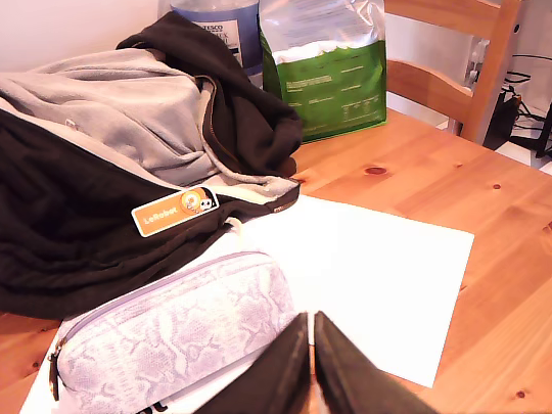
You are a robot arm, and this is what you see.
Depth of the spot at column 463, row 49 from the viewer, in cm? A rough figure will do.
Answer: 127 cm
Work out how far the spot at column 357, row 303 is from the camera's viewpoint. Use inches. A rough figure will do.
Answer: 18 in
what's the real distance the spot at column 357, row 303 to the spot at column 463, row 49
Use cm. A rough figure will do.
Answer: 106 cm
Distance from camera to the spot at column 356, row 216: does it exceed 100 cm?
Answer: no
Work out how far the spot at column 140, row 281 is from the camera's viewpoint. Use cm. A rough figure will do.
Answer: 48 cm
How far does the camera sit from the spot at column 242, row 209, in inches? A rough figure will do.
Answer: 22 in
